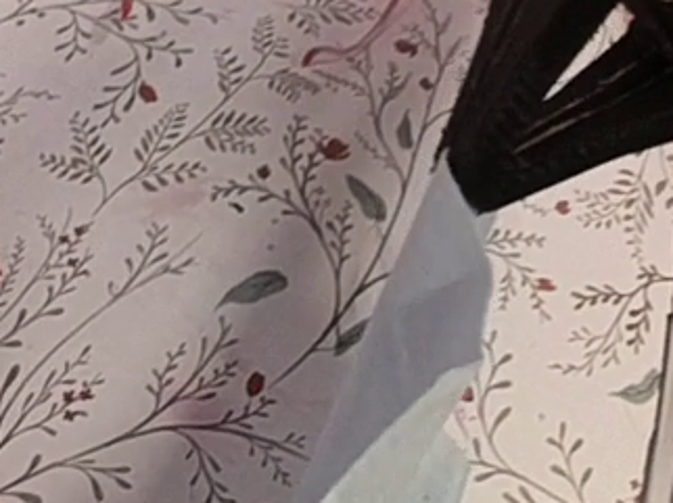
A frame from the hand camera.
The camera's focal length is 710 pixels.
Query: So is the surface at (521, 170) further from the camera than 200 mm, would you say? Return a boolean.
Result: False
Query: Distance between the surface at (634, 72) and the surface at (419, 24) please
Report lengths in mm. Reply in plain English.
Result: Approximately 212 mm.
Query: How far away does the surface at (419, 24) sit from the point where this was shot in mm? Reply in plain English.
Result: It's about 345 mm away.
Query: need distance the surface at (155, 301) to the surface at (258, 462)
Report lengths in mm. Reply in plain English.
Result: Somewhere around 63 mm.
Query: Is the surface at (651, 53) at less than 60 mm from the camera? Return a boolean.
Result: False
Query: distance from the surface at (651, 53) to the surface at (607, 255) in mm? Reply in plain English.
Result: Looks like 154 mm.
